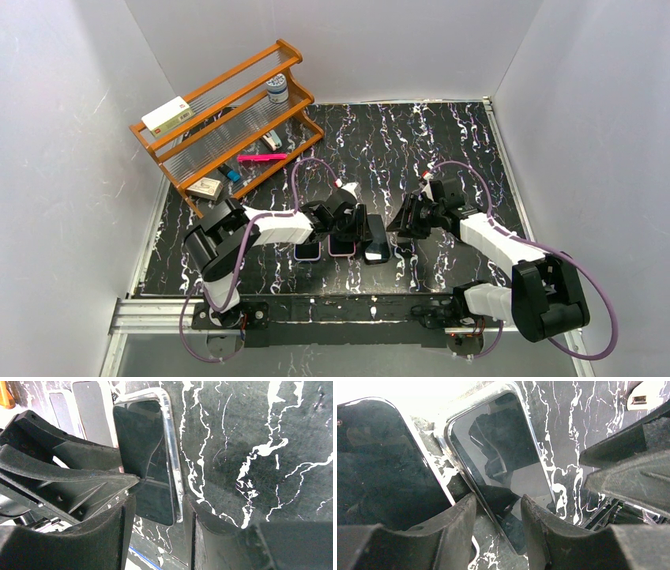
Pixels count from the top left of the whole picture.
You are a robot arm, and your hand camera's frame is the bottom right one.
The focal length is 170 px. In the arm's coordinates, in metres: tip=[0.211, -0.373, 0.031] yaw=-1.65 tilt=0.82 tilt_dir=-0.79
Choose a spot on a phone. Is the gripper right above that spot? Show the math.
Phone: pixel (506, 448)
Going straight down, the gripper lands at: (497, 497)
Error right in the picture ≈ 0.008 m
Error up in the picture ≈ 0.043 m
Picture right, in the arm's axes = (cos(yaw), sin(yaw)) = (cos(-1.65), sin(-1.65)) = (-0.079, -0.997)
Picture up, in the arm's axes = (-sin(yaw), cos(yaw)) = (0.997, -0.079)
Move = error right × picture right + error up × picture up = 0.008 × (-0.079, -0.997) + 0.043 × (0.997, -0.079) = (0.042, -0.011) m
New position = tip + move = (0.211, -0.373) + (0.042, -0.011) = (0.253, -0.384) m
Distance to move = √(0.042² + (-0.011)²) = 0.043 m
Lined up (within 0.02 m)? 0.043 ≥ 0.02, so no
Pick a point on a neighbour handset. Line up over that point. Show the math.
Neighbour handset: pixel (376, 459)
Going straight down, the gripper lands at: (497, 497)
Error right in the picture ≈ -0.082 m
Error up in the picture ≈ 0.042 m
Picture right, in the arm's axes = (cos(yaw), sin(yaw)) = (cos(-1.65), sin(-1.65)) = (-0.079, -0.997)
Picture up, in the arm's axes = (-sin(yaw), cos(yaw)) = (0.997, -0.079)
Move = error right × picture right + error up × picture up = -0.082 × (-0.079, -0.997) + 0.042 × (0.997, -0.079) = (0.048, 0.078) m
New position = tip + move = (0.211, -0.373) + (0.048, 0.078) = (0.259, -0.295) m
Distance to move = √(0.048² + 0.078²) = 0.092 m
Lined up before the move (within 0.02 m)? 0.092 ≥ 0.02, so no
